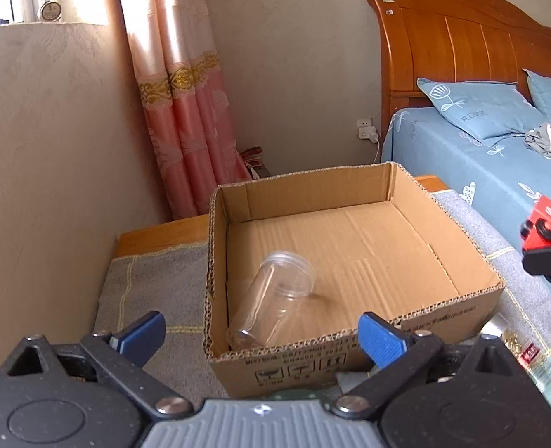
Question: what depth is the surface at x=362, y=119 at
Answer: 141.1 centimetres, roughly.

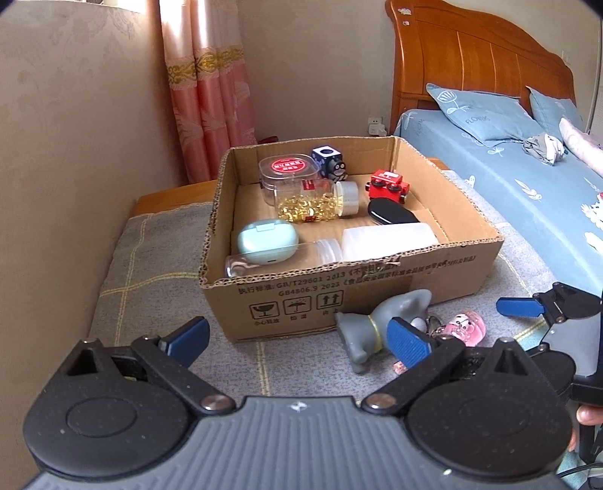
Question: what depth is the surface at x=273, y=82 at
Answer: 112.9 centimetres, roughly.

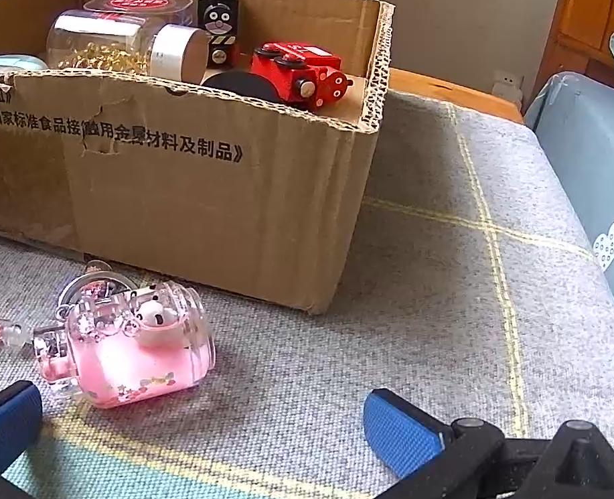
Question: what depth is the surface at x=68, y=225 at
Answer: 17.1 centimetres, roughly.

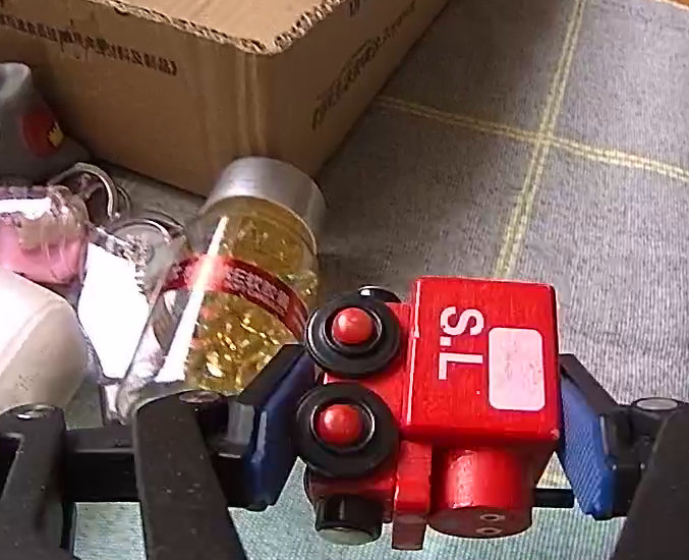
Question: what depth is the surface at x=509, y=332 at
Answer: 13.1 centimetres, roughly.

